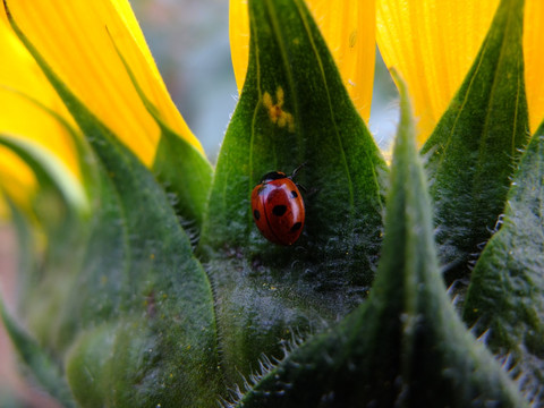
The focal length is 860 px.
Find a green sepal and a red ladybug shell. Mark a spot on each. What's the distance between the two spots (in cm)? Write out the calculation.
Green sepal: at (177, 164), depth ≈ 9.1 cm
Red ladybug shell: at (278, 209), depth ≈ 8.1 cm
Offset across the image ≈ 1.2 cm
Depth offset = 9.1 - 8.1 = 1.0 cm
Distance = √(offset across the image² + depth offset²) = √(1.2² + 1.0²) = 1.6 cm
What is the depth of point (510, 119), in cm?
7.8
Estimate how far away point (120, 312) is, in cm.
9.0
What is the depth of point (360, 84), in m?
0.086
